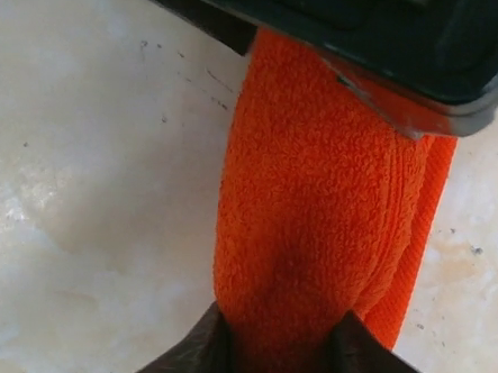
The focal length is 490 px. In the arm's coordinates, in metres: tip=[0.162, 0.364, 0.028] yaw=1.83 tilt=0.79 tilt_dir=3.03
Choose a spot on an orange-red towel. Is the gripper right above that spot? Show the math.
Orange-red towel: at (329, 190)
Spot straight below the gripper: (269, 297)
Gap right in the picture ≈ -0.001 m
Gap up in the picture ≈ 0.038 m
Picture right, in the arm's axes = (cos(yaw), sin(yaw)) = (cos(1.83), sin(1.83)) = (-0.256, 0.967)
Picture up, in the arm's axes = (-sin(yaw), cos(yaw)) = (-0.967, -0.256)
Move = gap right · picture right + gap up · picture up = -0.001 · (-0.256, 0.967) + 0.038 · (-0.967, -0.256) = (-0.036, -0.011) m
New position = tip + move = (0.162, 0.364) + (-0.036, -0.011) = (0.126, 0.353) m
Distance to move = √((-0.036)² + (-0.011)²) = 0.038 m
Lined up (within 0.02 m)? 0.038 ≥ 0.02, so no
